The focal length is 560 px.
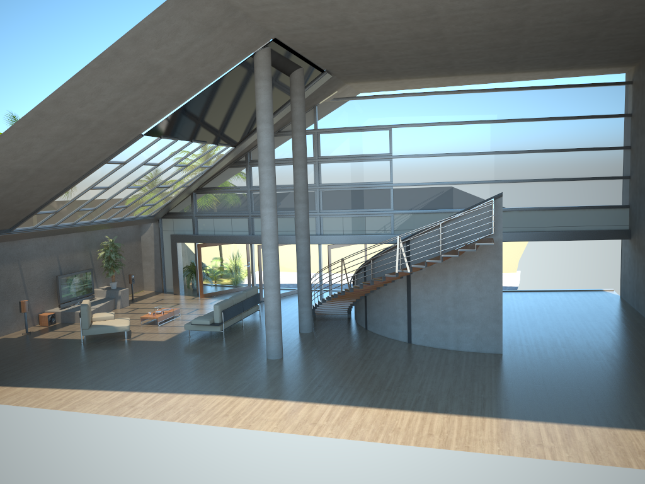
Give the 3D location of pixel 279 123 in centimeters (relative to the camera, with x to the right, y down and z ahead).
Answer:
(-140, -384, 1807)

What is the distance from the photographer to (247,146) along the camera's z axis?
18721 millimetres

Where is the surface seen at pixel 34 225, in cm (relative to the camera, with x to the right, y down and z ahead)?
(-777, -43, 1506)

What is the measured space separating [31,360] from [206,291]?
7.62 metres

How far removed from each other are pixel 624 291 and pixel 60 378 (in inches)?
643

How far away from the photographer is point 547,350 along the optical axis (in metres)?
12.8

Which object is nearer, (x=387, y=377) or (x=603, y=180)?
(x=387, y=377)

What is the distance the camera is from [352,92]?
1922cm

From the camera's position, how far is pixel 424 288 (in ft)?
43.5

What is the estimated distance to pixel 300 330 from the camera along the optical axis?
1504 centimetres

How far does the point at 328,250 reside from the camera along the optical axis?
18185 mm

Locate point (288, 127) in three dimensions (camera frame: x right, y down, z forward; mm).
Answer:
(-1129, -3831, 18720)

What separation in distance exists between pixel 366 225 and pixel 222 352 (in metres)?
7.01

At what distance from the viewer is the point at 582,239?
17135 mm

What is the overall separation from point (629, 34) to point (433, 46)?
440 centimetres

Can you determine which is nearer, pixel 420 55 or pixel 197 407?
pixel 197 407

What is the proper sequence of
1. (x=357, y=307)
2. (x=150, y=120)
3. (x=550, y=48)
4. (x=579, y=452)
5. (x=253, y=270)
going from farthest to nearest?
(x=253, y=270), (x=357, y=307), (x=550, y=48), (x=150, y=120), (x=579, y=452)

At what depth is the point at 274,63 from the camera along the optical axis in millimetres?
13135

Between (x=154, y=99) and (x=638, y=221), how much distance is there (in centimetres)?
1360

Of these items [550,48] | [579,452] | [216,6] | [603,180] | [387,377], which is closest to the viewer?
[579,452]

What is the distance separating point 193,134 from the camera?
583 inches

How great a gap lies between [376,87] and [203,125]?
675cm
